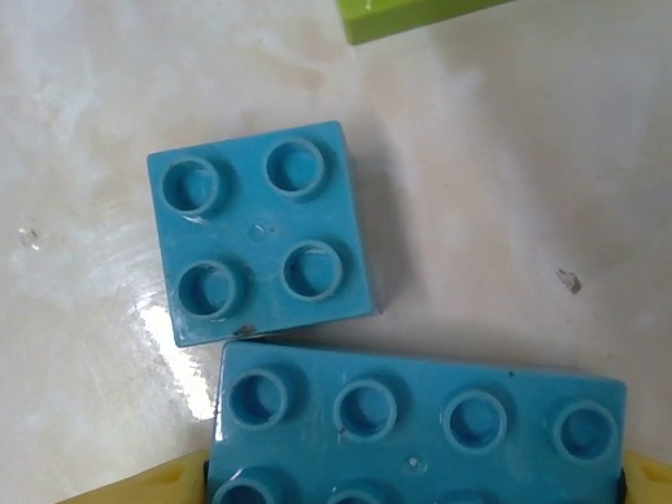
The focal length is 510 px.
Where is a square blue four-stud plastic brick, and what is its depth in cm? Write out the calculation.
Location: (261, 248)
Endpoints: (161, 250), (355, 217)
Apparent span = √((355 - 161)² + (250 - 217)²) = 197 px
Physical span ≈ 3.1 cm
Distance from the camera = focal length · physical span / apparent span = 510 · 3.1 / 197 = 8.0 cm
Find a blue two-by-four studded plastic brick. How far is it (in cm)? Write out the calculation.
Location: (357, 455)
Endpoints: (214, 442), (618, 482)
Apparent span = √((618 - 214)² + (482 - 442)²) = 406 px
Physical span ≈ 6.1 cm
Distance from the camera = focal length · physical span / apparent span = 510 · 6.1 / 406 = 7.7 cm
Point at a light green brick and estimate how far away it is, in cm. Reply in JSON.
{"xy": [379, 4], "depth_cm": 9.2}
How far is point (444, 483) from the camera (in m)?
0.076
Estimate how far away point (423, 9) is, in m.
0.096
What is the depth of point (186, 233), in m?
0.079
